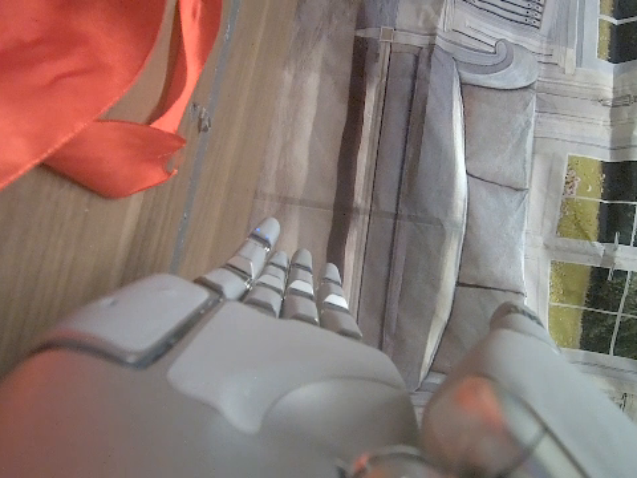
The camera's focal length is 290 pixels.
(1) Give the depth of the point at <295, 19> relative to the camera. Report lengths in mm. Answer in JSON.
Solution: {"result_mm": 583}
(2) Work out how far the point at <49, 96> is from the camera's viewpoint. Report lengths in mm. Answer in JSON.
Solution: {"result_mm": 99}
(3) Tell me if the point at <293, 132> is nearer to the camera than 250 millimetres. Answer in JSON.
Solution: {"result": false}
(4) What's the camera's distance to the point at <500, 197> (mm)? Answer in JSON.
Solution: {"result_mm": 557}
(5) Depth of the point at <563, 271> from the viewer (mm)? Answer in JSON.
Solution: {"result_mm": 556}
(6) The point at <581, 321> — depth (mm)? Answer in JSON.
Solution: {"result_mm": 550}
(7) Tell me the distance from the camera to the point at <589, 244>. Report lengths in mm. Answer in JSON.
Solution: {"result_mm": 542}
